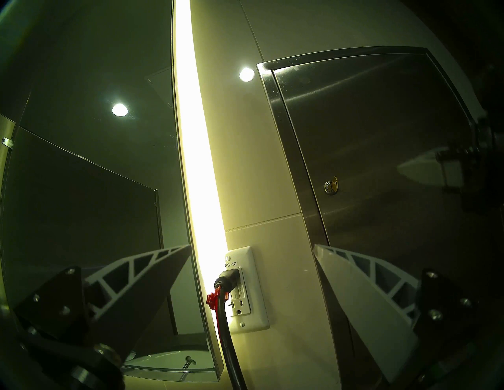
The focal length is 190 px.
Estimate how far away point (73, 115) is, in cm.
129.8
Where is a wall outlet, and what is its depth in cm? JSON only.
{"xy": [246, 288], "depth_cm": 26.5}
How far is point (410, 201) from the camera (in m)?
0.269
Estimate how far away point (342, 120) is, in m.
0.308
